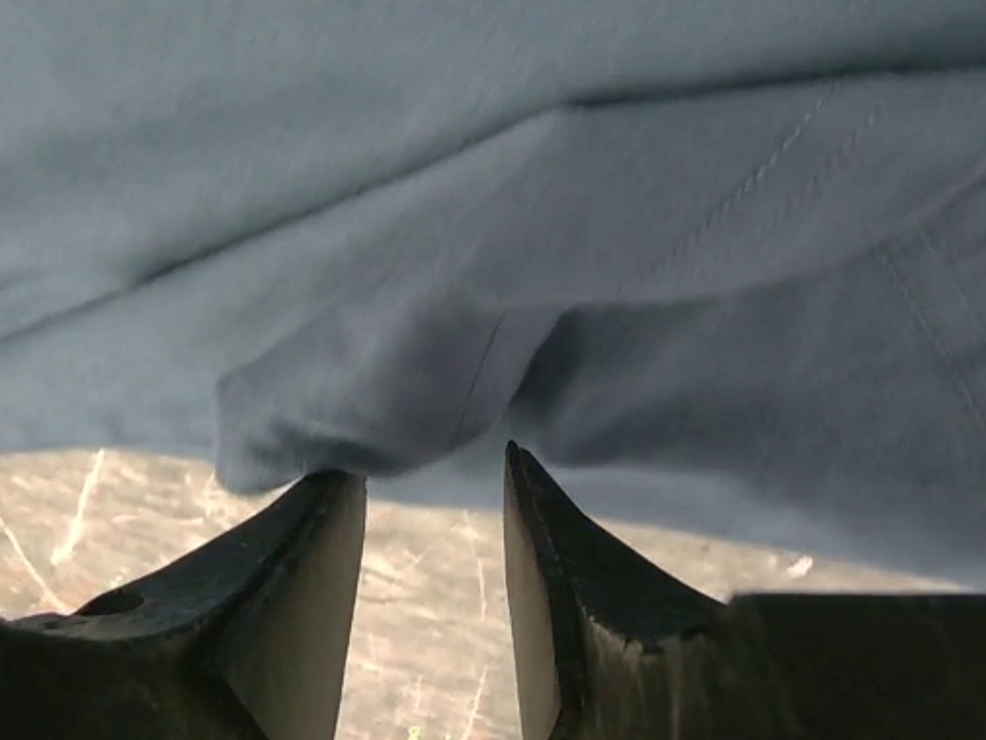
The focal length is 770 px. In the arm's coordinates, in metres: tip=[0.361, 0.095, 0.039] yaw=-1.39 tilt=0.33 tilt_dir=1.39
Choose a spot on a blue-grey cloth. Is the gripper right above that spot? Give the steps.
Blue-grey cloth: at (670, 198)
Where the gripper would land: (440, 444)
Error right in the image ≈ 0.034 m
Error up in the image ≈ 0.052 m
Image right, in the arm's axes = (cos(yaw), sin(yaw)) = (cos(-1.39), sin(-1.39)) = (0.180, -0.984)
Image up, in the arm's axes = (-sin(yaw), cos(yaw)) = (0.984, 0.180)
Move = error right × image right + error up × image up = 0.034 × (0.180, -0.984) + 0.052 × (0.984, 0.180) = (0.057, -0.024) m
New position = tip + move = (0.361, 0.095) + (0.057, -0.024) = (0.418, 0.071) m
Distance to move = √(0.057² + (-0.024)²) = 0.062 m
Lined up (within 0.02 m)? 0.062 ≥ 0.02, so no
